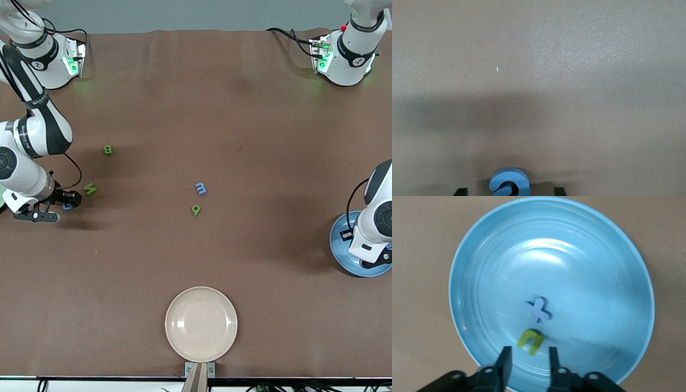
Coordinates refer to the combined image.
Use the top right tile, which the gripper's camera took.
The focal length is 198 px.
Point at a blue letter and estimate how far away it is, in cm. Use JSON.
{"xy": [509, 188], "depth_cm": 15.6}
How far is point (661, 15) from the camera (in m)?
0.137
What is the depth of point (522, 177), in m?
0.155
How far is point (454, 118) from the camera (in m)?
0.153
